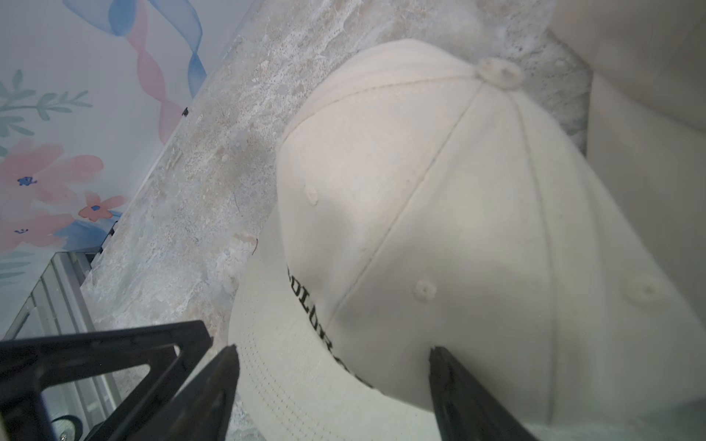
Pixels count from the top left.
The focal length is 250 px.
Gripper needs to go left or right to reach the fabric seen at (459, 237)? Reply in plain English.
Measured against the claw, the fabric seen at (459, 237) lies right.

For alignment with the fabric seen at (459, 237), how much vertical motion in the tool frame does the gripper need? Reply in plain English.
The up/down move of the end effector in its own frame that lines it up with the fabric seen at (459, 237) is 4.7 centimetres up.

